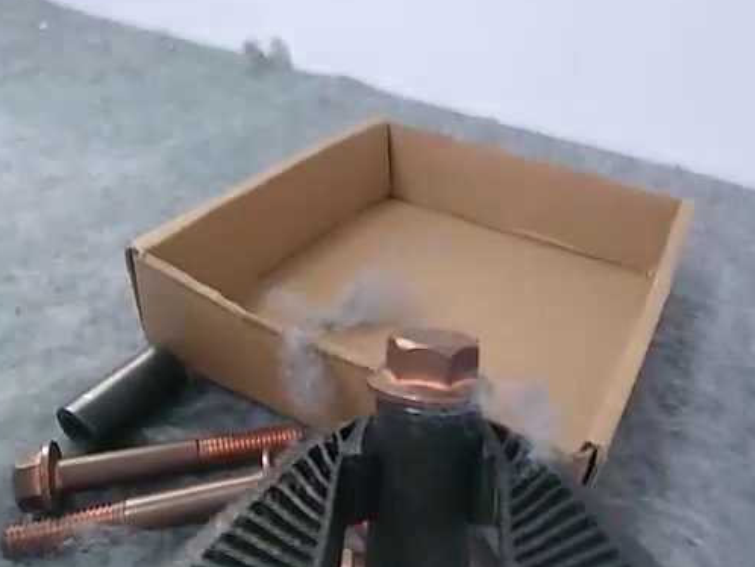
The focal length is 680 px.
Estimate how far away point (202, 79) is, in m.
0.44
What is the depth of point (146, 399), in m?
0.21
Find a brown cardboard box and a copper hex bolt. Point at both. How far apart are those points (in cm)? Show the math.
Brown cardboard box: at (545, 260), depth ≈ 30.1 cm
Copper hex bolt: at (46, 476), depth ≈ 17.7 cm
Difference in the image plane ≈ 15.6 cm
Depth difference = 30.1 - 17.7 = 12.4 cm
Distance = sqrt(difference in the image plane^2 + depth difference^2) = sqrt(15.6^2 + 12.4^2) = 19.9 cm
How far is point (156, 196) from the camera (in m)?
0.32
